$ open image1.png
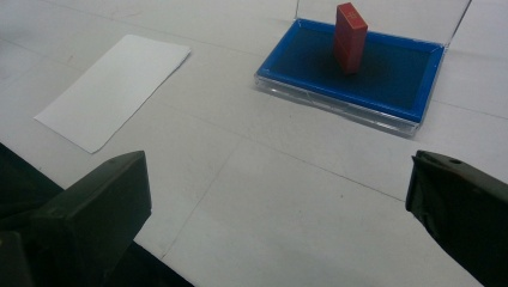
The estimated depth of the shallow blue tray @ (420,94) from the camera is 192 mm.
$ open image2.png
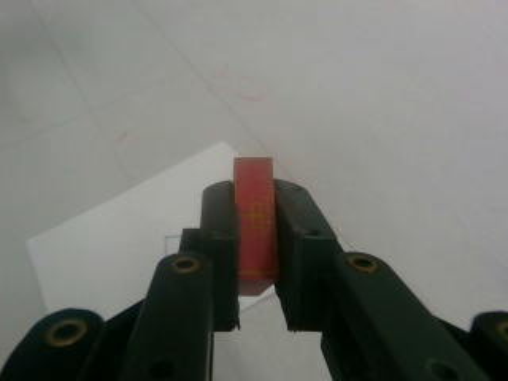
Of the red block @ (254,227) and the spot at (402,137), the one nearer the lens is the red block @ (254,227).
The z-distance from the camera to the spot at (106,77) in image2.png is 281 mm.
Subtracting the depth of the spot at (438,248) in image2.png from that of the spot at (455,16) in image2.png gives 129 mm.
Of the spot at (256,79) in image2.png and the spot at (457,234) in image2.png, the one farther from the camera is the spot at (256,79) in image2.png.
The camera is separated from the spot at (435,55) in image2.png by 305 mm.
